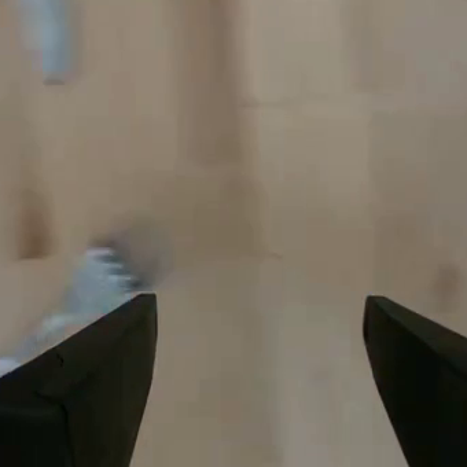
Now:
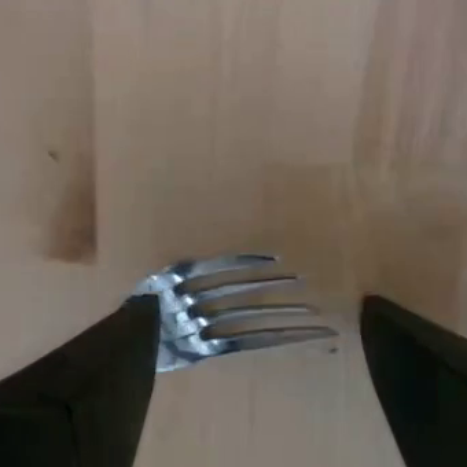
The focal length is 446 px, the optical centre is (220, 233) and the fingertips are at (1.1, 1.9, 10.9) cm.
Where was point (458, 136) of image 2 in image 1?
[234, 141]
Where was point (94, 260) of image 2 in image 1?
[49, 254]
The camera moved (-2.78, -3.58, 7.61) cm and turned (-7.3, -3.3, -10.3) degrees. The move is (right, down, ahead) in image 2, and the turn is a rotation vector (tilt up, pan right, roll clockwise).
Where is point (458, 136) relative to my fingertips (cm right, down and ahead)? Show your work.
Match in image 1: (234, 141)
Lens distortion: small
Corrected for the turn = (234, 141) rotated by (7.3, 3.3, 10.3) degrees = (283, 86)
Parallax in x = 283 − 458 = -175 px
Pixels from centre = 283 − 220 = 63 px
Depth = (focal length × move right − pixels from centre × move ahead) ÷ parallax = (446 × (-2.78) − 63 × 7.61) ÷ (-175) = (-1239.88 − 479.43) ÷ (-175) = -1719.31 ÷ (-175) = 9.8 cm
Right of the camera = (x − centre x) × depth ÷ focal length = (458 − 220) × 9.8 ÷ 446 = 5.2 cm
Down from the camera = (y − centre y) × depth ÷ focal length = (136 − 233) × 9.8 ÷ 446 = -2.1 cm
From the fingertips = (right, down, depth) − fingertips = (5.2, -2.1, 9.8) − (1.1, 1.9, 10.9) = (4.1, -4.0, -1.1) cm
Would closing now pinch that exact spot? no
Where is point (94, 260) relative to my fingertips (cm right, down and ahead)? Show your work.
Match in image 1: (49, 254)
Lens distortion: small
Corrected for the turn = (49, 254) rotated by (7.3, 3.3, 10.3) degrees = (81, 169)
Parallax in y = 169 − 260 = -91 px
Pixels from centre = 169 − 233 = -64 px
Depth = (focal length × move down − pixels from centre × move ahead) ÷ parallax = (446 × (-3.58) − (-64) × 7.61) ÷ (-91) = (-1596.68 − (-487.04)) ÷ (-91) = -1109.64 ÷ (-91) = 12.2 cm
Right of the camera = (x − centre x) × depth ÷ focal length = (94 − 220) × 12.2 ÷ 446 = -3.4 cm
Down from the camera = (y − centre y) × depth ÷ focal length = (260 − 233) × 12.2 ÷ 446 = 0.7 cm
From the fingertips = (right, down, depth) − fingertips = (-3.4, 0.7, 12.2) − (1.1, 1.9, 10.9) = (-4.5, -1.2, 1.3) cm
Would closing now pinch that exact spot? no
